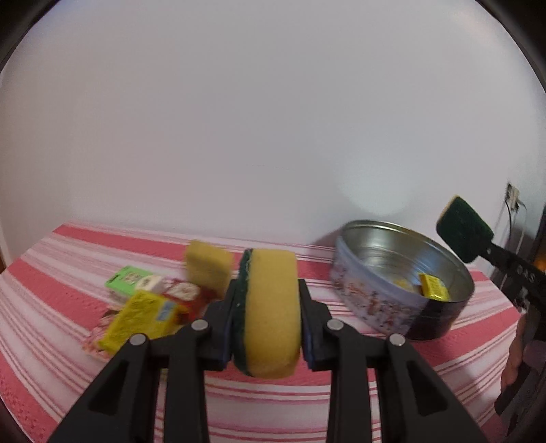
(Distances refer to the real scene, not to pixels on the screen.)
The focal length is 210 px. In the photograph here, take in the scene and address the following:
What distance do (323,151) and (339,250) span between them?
0.167 metres

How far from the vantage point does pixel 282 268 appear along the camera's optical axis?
106mm

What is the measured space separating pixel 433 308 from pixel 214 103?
1.359 feet

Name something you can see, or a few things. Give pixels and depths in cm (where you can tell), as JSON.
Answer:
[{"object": "tin", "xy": [369, 300], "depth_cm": 21.4}, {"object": "yellow packet", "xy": [143, 319], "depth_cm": 13.3}, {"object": "green tissue pack", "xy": [127, 280], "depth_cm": 19.5}, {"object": "red-and-white striped cloth", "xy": [68, 259]}]

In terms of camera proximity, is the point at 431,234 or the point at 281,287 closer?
the point at 281,287

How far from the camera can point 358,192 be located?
353mm

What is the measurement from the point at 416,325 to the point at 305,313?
0.629 feet

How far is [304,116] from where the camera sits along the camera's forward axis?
0.296 m

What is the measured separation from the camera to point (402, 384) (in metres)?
0.044

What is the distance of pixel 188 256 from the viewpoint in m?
0.205

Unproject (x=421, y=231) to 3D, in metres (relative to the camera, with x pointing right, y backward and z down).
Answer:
(0.355, -0.392, -0.001)

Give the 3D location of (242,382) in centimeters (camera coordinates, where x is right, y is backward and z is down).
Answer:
(-2.3, -14.3, 12.7)

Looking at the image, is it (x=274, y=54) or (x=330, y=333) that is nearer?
(x=330, y=333)

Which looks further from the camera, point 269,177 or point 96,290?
point 269,177

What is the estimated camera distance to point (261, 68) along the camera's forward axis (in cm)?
25.8

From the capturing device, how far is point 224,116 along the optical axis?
0.968 feet

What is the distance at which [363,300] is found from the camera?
22.1 cm

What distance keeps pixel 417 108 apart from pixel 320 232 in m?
0.321
